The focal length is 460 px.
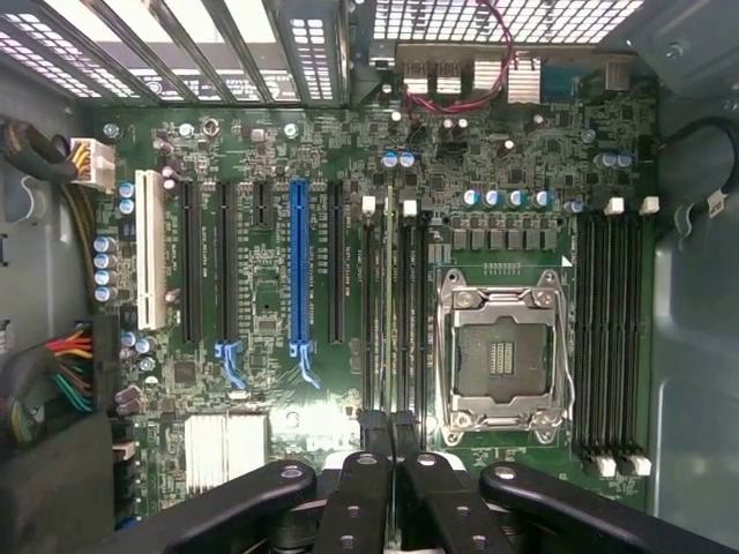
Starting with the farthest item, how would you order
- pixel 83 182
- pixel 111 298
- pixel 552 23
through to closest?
pixel 111 298 → pixel 83 182 → pixel 552 23

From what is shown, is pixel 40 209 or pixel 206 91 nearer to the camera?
pixel 40 209

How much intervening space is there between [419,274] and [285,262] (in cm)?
7.7

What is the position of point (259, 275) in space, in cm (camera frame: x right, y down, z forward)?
(-6.2, -0.4, 26.0)

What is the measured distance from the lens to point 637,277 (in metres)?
0.262

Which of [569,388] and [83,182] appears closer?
[83,182]

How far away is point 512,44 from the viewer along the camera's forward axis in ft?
0.715

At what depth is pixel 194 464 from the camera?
0.254 meters

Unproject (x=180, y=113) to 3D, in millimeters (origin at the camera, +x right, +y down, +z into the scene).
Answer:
(-106, -95, 255)

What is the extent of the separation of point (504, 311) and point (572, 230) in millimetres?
63

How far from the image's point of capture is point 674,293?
256 mm

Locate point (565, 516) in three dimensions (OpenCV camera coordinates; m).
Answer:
(0.038, 0.046, 0.088)

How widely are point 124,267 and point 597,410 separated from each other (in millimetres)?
286

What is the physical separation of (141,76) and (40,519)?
0.201 m

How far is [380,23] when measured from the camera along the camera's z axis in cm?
20.4

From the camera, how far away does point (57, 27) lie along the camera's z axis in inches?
6.64

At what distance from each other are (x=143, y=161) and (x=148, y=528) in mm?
226

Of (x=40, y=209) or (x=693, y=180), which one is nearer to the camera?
(x=40, y=209)

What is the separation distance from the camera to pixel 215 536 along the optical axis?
3.20 inches

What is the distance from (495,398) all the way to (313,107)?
19.8cm

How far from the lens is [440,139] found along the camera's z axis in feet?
0.851

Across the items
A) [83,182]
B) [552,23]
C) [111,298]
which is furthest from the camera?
[111,298]

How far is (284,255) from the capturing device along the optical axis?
26.0 centimetres
